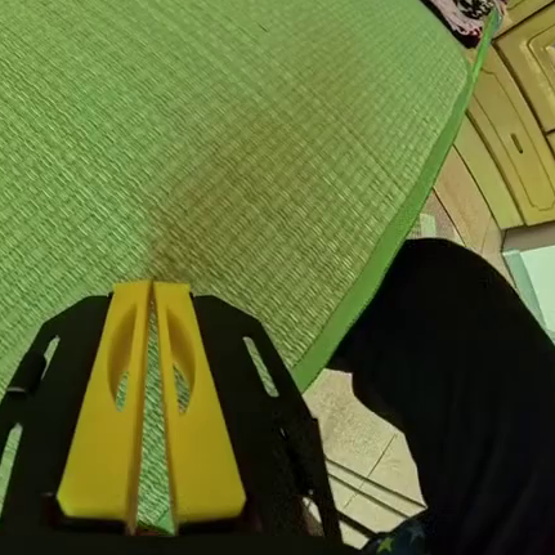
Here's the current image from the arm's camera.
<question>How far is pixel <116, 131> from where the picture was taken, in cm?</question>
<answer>16.9 cm.</answer>
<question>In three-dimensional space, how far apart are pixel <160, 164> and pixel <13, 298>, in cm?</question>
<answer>10.2 cm.</answer>
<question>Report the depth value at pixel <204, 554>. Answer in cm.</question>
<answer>4.6 cm.</answer>
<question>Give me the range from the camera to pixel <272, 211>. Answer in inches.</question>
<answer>8.1 in.</answer>
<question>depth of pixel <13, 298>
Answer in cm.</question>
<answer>13.6 cm.</answer>
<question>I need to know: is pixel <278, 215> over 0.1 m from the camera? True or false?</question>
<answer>True.</answer>
